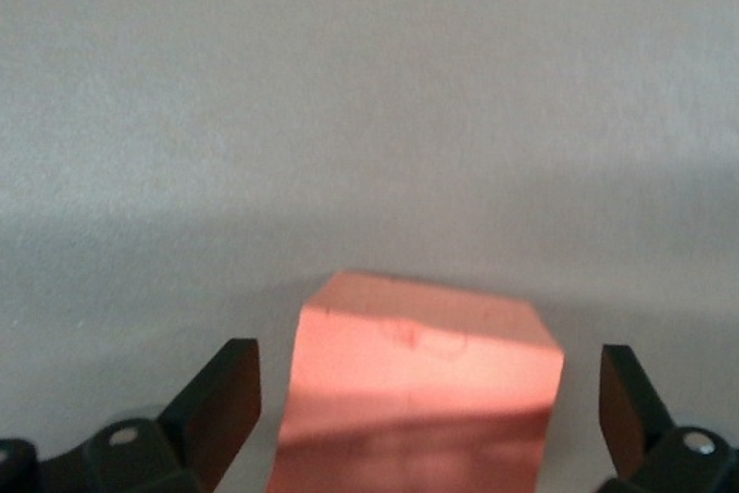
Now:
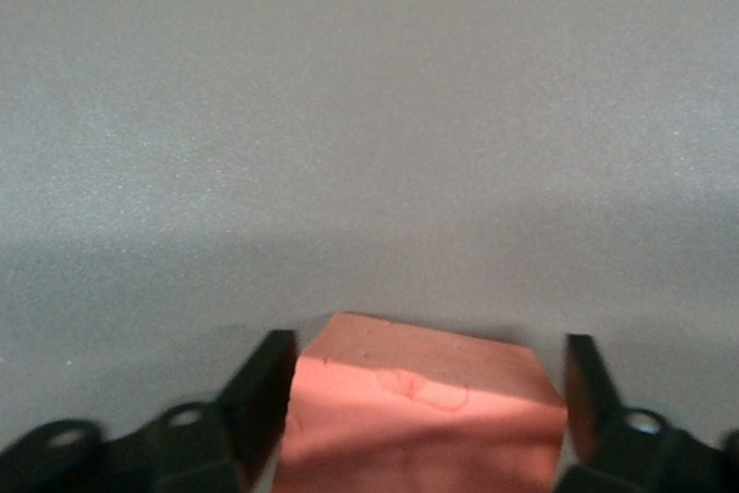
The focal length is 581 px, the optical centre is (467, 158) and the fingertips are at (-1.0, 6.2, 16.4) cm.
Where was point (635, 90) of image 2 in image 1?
[630, 48]
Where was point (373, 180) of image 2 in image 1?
[372, 141]
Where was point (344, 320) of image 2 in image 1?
[346, 277]
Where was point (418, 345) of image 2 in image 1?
[418, 299]
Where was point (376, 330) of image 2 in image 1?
[378, 286]
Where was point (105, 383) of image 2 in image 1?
[116, 343]
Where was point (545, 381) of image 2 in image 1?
[542, 330]
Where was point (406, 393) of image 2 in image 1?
[406, 340]
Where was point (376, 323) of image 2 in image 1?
[378, 279]
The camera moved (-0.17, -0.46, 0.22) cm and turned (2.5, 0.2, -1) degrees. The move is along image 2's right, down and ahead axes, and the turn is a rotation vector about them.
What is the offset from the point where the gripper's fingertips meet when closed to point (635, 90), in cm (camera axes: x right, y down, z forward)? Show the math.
In image 1: (630, 48)
Lens distortion: small
Without the rotation = (630, 48) rotated by (-2.5, -0.2, 1) degrees = (628, 77)
Disparity in y = 77 − 90 = -13 px
Pixels from centre = 77 − 158 = -81 px
Depth = (focal length × move down − pixels from centre × move ahead) ÷ disparity = (581 × (-0.46) − (-81) × 0.22) ÷ (-13) = (-267.26 − (-17.82)) ÷ (-13) = -249.44 ÷ (-13) = 19.2 cm
Right of the camera = (x − centre x) × depth ÷ focal length = (635 − 467) × 19.2 ÷ 581 = 5.6 cm
Down from the camera = (y − centre y) × depth ÷ focal length = (90 − 158) × 19.2 ÷ 581 = -2.2 cm
From the fingertips = (right, down, depth) − fingertips = (5.6, -2.2, 19.2) − (-1.0, 6.2, 16.4) = (6.6, -8.4, 2.8) cm
Would the fingertips close on that exact spot? no
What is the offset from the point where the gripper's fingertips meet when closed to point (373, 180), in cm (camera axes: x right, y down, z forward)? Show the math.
In image 1: (372, 141)
Lens distortion: small
Without the rotation = (372, 141) rotated by (-2.5, -0.2, 1) degrees = (370, 165)
Disparity in y = 165 − 180 = -15 px
Pixels from centre = 165 − 158 = 7 px
Depth = (focal length × move down − pixels from centre × move ahead) ÷ disparity = (581 × (-0.46) − 7 × 0.22) ÷ (-15) = (-267.26 − 1.54) ÷ (-15) = -268.8 ÷ (-15) = 17.9 cm
Right of the camera = (x − centre x) × depth ÷ focal length = (373 − 467) × 17.9 ÷ 581 = -2.9 cm
Down from the camera = (y − centre y) × depth ÷ focal length = (180 − 158) × 17.9 ÷ 581 = 0.7 cm
From the fingertips = (right, down, depth) − fingertips = (-2.9, 0.7, 17.9) − (-1.0, 6.2, 16.4) = (-1.9, -5.5, 1.5) cm
Would the fingertips close on that exact spot? no
